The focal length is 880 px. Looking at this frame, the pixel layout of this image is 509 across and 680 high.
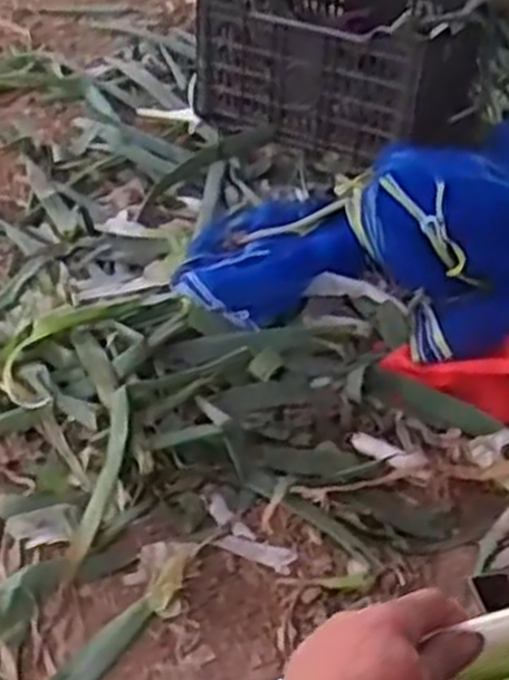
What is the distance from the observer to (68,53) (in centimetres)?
198.2

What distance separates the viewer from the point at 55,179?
1574 millimetres

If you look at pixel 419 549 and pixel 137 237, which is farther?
pixel 137 237

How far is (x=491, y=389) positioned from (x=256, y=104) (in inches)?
31.77

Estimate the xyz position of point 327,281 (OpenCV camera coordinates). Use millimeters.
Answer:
(107, -85, 1315)

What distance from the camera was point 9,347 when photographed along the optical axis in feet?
3.87

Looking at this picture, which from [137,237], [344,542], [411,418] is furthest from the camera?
[137,237]

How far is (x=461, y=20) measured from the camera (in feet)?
5.58

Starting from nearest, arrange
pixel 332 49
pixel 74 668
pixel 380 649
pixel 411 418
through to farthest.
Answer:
pixel 380 649 → pixel 74 668 → pixel 411 418 → pixel 332 49

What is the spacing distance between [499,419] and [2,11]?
1.64 m

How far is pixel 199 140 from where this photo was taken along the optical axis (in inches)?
67.35

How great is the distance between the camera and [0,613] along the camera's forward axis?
0.92 meters

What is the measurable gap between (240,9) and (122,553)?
3.512ft

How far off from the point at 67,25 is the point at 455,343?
1316mm

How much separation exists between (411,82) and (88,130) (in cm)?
60.8

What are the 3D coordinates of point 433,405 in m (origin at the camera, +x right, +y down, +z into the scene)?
(0.239, 0.089, 1.189)

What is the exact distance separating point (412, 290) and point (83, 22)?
124.5 centimetres

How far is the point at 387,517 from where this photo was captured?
1.07 meters

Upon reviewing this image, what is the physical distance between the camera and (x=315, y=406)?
1.17 meters

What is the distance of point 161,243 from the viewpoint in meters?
1.41

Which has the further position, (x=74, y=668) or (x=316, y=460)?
(x=316, y=460)

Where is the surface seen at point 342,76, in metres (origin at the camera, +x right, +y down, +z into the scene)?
(0.155, -0.467, 1.609)

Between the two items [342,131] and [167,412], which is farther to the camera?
[342,131]
